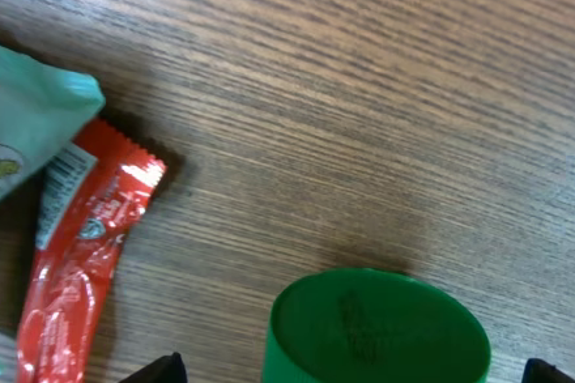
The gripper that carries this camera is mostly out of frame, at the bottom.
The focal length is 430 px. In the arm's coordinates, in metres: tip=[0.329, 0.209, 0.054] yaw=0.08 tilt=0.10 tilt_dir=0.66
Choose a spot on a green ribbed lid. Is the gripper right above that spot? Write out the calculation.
Green ribbed lid: pixel (378, 354)
Going straight down, the gripper lands at: (346, 334)
Error right in the picture: about 0.008 m
Error up in the picture: about -0.006 m
Picture right, in the arm's axes = (cos(yaw), sin(yaw)) = (cos(0.08), sin(0.08)) = (0.997, 0.080)
Picture up, in the arm's axes = (-sin(yaw), cos(yaw)) = (-0.080, 0.997)
Move = error right * picture right + error up * picture up = 0.008 * (0.997, 0.080) + (-0.006) * (-0.080, 0.997) = (0.008, -0.005) m
Target = tip + move = (0.329, 0.209) + (0.008, -0.005) = (0.337, 0.204) m
Length of the move = sqrt(0.008^2 + (-0.005)^2) = 0.009 m
Lined up (within 0.02 m)? 0.009 < 0.02, so yes
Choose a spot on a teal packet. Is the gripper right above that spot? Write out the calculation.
Teal packet: pixel (18, 105)
Going straight down, the gripper lands at: (346, 334)
Error right in the picture: about -0.082 m
Error up in the picture: about 0.057 m
Picture right, in the arm's axes = (cos(yaw), sin(yaw)) = (cos(0.08), sin(0.08)) = (0.997, 0.080)
Picture up, in the arm's axes = (-sin(yaw), cos(yaw)) = (-0.080, 0.997)
Move = error right * picture right + error up * picture up = -0.082 * (0.997, 0.080) + 0.057 * (-0.080, 0.997) = (-0.086, 0.050) m
Target = tip + move = (0.329, 0.209) + (-0.086, 0.050) = (0.243, 0.259) m
Length of the move = sqrt((-0.086)^2 + 0.050^2) = 0.099 m
Lined up (within 0.02 m)? 0.099 >= 0.02, so no
